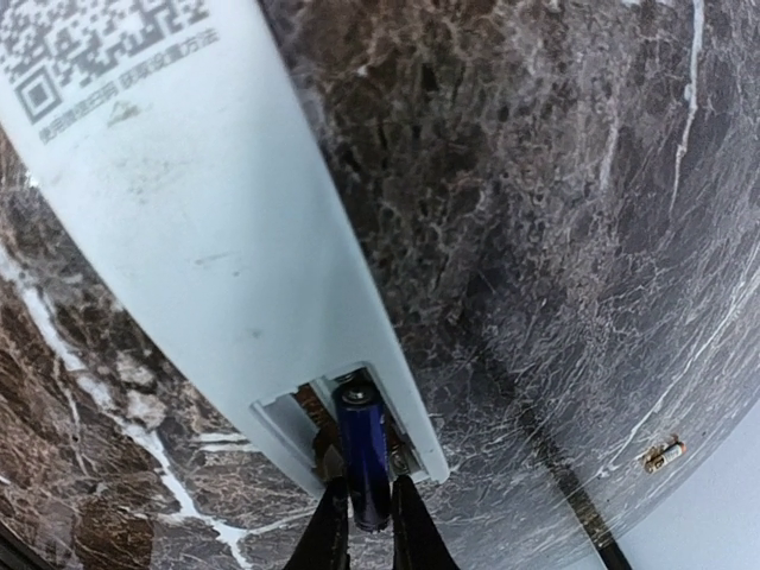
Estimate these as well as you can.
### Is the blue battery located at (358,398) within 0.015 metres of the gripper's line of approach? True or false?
false

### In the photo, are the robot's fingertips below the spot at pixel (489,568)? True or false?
false

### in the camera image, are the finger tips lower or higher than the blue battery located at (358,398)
lower

